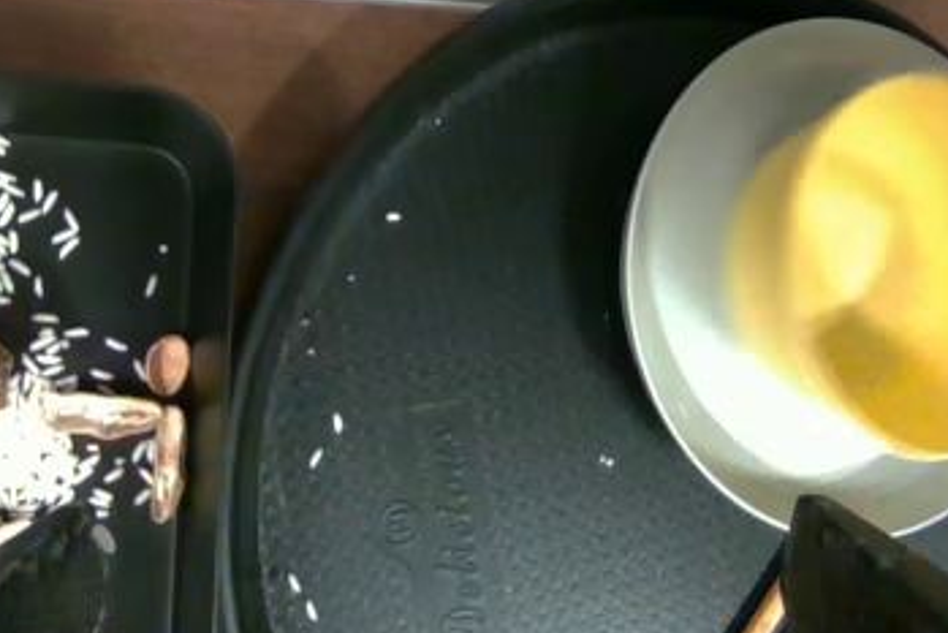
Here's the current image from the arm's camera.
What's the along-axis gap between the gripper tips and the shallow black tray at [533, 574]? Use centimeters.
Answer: 15.0 centimeters
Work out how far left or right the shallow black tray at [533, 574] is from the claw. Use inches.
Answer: 1.1 inches to the right
